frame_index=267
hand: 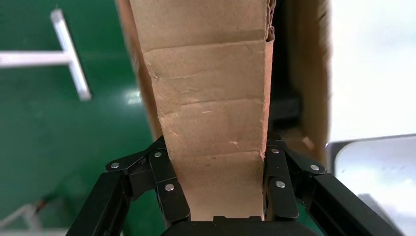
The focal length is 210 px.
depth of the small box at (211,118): 108 millimetres.
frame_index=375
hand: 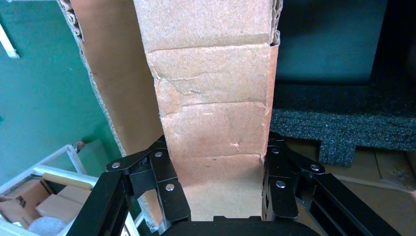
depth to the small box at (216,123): 109 millimetres.
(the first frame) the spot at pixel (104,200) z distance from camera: 89 millimetres.
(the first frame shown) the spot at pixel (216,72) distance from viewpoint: 97 millimetres.
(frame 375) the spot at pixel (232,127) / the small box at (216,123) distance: 9 millimetres.
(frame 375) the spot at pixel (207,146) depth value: 117 millimetres.
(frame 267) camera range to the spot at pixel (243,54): 93 millimetres.
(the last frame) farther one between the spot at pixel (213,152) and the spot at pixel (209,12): The spot at pixel (213,152).
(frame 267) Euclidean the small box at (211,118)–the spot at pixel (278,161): 44 millimetres.
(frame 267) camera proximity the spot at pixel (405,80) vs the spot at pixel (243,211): The spot at pixel (243,211).
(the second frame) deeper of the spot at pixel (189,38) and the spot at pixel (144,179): The spot at pixel (144,179).
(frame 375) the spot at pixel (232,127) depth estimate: 110 millimetres.
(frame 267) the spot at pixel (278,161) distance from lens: 115 millimetres.
